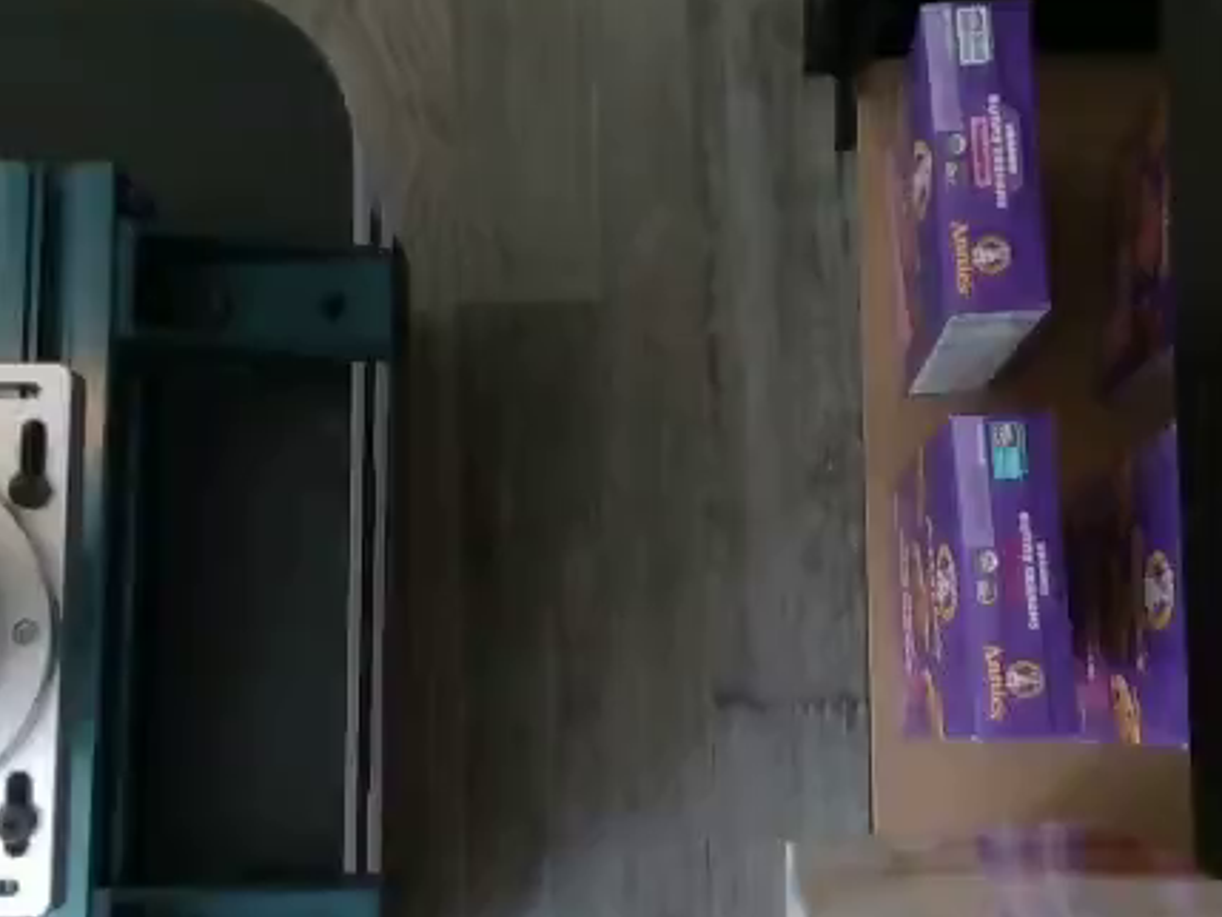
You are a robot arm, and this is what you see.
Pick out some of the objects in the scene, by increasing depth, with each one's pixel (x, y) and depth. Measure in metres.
1. black metal bracket: [192, 294]; 0.663 m
2. purple box: [984, 613]; 0.735 m
3. purple box: [972, 263]; 0.752 m
4. purple box: [1126, 531]; 0.829 m
5. purple box: [1137, 337]; 0.894 m

